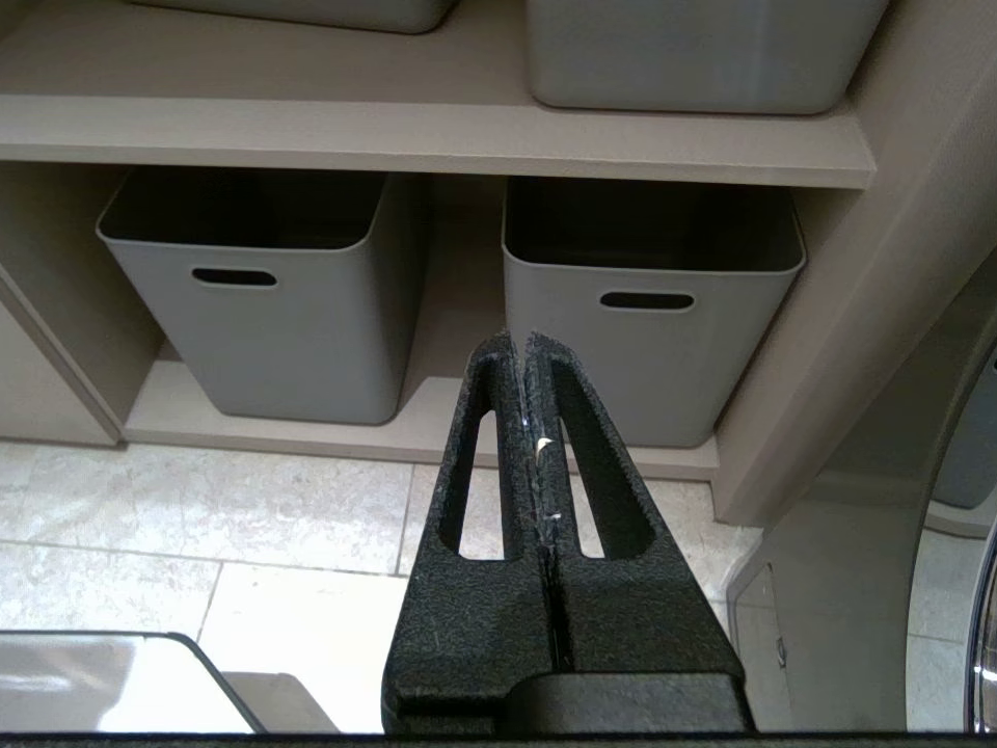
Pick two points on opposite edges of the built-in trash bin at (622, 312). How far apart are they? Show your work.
True span ≈ 22.9 cm
Edges: (505, 308), (769, 317)
Apparent span = √((769 − 505)² + (317 − 308)²) = 264 px
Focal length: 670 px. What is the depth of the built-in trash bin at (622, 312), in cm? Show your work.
Depth = focal length × true span ÷ apparent span = 670 × 22.9 ÷ 264 = 58.1 cm
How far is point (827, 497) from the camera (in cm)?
49.9
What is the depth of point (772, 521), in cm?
75.5
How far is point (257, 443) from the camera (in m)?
0.823
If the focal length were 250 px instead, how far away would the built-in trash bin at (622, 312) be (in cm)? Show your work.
Depth = focal length × true span ÷ apparent span = 250 × 22.9 ÷ 264 = 21.7 cm
